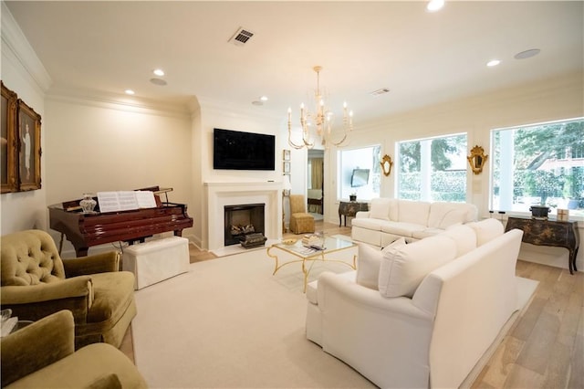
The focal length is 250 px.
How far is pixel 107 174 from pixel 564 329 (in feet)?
20.6

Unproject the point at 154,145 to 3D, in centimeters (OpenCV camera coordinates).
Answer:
(-262, -93, 477)

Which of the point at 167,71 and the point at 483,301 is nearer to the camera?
the point at 483,301

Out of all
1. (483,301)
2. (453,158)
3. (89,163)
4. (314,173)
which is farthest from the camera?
(314,173)

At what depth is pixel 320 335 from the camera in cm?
198

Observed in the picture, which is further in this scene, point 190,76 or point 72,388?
point 190,76

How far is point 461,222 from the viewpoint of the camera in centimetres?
420

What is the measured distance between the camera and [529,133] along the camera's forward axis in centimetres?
416

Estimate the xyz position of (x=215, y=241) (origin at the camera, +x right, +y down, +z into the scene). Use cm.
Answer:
(-142, 88, 467)

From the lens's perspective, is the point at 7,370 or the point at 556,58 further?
the point at 556,58

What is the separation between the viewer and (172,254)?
11.1 feet

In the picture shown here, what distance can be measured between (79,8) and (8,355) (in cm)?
259

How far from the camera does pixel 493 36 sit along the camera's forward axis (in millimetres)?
2576

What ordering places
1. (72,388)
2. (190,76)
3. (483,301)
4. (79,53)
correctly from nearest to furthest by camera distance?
(72,388), (483,301), (79,53), (190,76)

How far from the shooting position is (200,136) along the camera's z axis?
15.1ft

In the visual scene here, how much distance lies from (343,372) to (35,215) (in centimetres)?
435

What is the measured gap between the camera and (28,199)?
3211mm

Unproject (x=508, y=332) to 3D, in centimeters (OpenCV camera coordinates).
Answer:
(191, 122, 220)

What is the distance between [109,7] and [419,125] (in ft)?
17.5

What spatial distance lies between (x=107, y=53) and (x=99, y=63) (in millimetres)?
376

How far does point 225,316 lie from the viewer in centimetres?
246

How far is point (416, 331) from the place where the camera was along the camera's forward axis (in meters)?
1.39

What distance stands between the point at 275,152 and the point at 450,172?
3.66 meters
